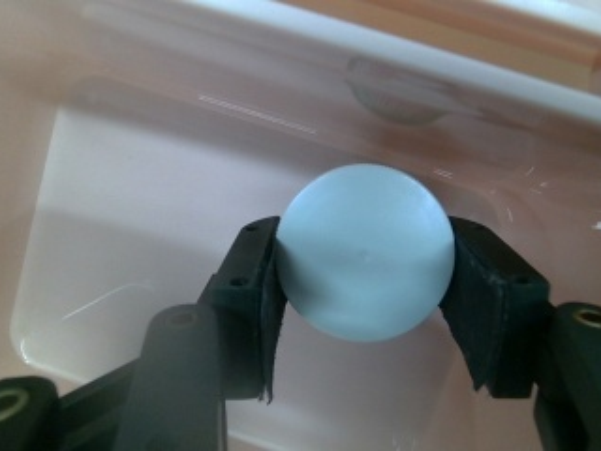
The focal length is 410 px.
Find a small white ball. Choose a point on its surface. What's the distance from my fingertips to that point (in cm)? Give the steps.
Where the fingertips would meet: at (356, 249), depth ≈ 11.2 cm
Small white ball: at (365, 230), depth ≈ 8.9 cm
Ahead = object depth - fingertip depth = 8.9 - 11.2 = -2.3 cm
Right of the fingertips ≈ 0.0 cm
Down from the fingertips ≈ -0.5 cm
Straight-line distance = sqrt(ahead^2 + right^2 + down^2) = sqrt((-2.3)^2 + 0.0^2 + (-0.5)^2) = 2.4 cm
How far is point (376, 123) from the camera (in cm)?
16.8
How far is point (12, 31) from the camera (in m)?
0.155
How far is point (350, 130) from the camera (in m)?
0.173
